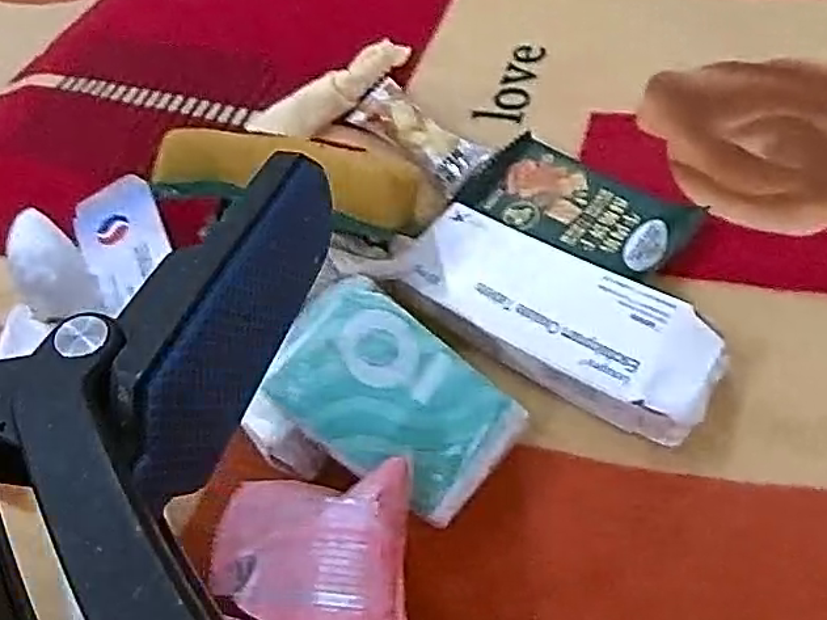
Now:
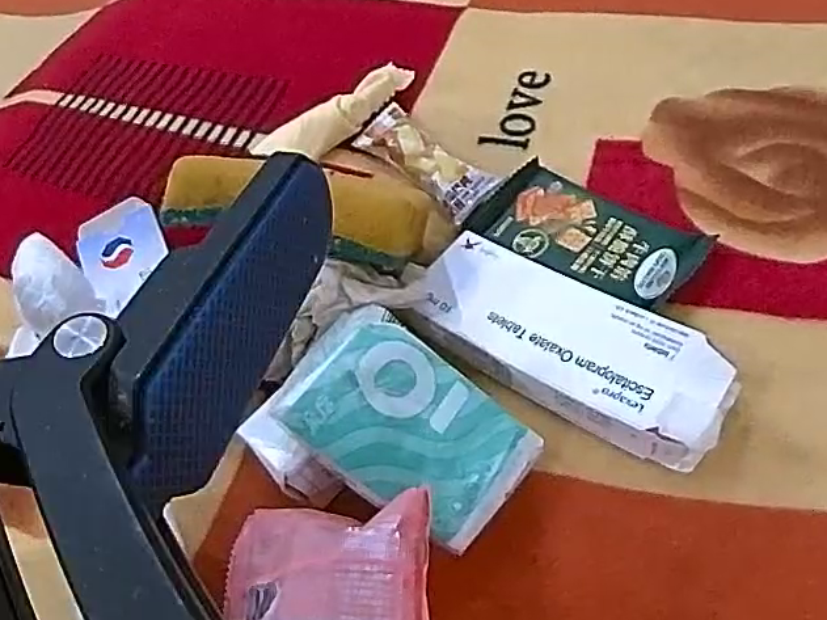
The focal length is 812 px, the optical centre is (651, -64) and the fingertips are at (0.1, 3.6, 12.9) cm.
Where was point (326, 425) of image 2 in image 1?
[308, 393]
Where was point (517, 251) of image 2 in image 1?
[507, 222]
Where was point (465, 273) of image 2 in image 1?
[454, 244]
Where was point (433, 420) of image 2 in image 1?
[415, 390]
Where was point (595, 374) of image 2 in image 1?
[581, 345]
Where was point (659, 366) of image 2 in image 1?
[647, 338]
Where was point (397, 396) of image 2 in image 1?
[379, 366]
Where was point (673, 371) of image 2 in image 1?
[660, 343]
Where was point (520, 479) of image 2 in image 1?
[505, 452]
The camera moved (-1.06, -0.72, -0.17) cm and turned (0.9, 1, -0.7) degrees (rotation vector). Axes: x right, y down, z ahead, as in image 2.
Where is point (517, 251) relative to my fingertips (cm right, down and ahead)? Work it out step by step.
Match in image 1: (507, 222)
Lens distortion: noticeable, but triangulation still works here
Without the rotation = (507, 222) rotated by (-0.9, -1, 0.7) degrees = (488, 236)
Shift in x = 488 - 517 = -29 px
Pixels from centre = 488 - 651 = -163 px
Depth = (focal length * move right - pixels from centre * move ahead) / shift = (812 * (-1.06) - (-163) * (-0.17)) / (-29) = (-860.72 - 27.71) / (-29) = -888.43 / (-29) = 30.6 cm
Right of the camera ≈ -5.4 cm
Down from the camera ≈ 12.7 cm
Offset = (right, down, depth) - fingertips = (-5.4, 12.7, 30.6) - (0.1, 3.6, 12.9) = (-5.5, 9.1, 17.7) cm
Is that point where the fingertips would close? no
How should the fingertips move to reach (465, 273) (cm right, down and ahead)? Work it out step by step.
Match in image 1: (454, 244)
Lens distortion: noticeable, but triangulation still works here
Without the rotation = (454, 244) rotated by (-0.9, -1, 0.7) degrees = (434, 258)
Shift in x = 434 - 465 = -31 px
Pixels from centre = 434 - 651 = -217 px
Depth = (focal length * move right - pixels from centre * move ahead) / shift = (812 * (-1.06) - (-217) * (-0.17)) / (-31) = (-860.72 - 36.89) / (-31) = -897.61 / (-31) = 29.0 cm
Right of the camera ≈ -7.2 cm
Down from the camera ≈ 13.1 cm
Offset = (right, down, depth) - fingertips = (-7.2, 13.1, 29.0) - (0.1, 3.6, 12.9) = (-7.3, 9.5, 16.1) cm
Is that point where the fingertips would close? no
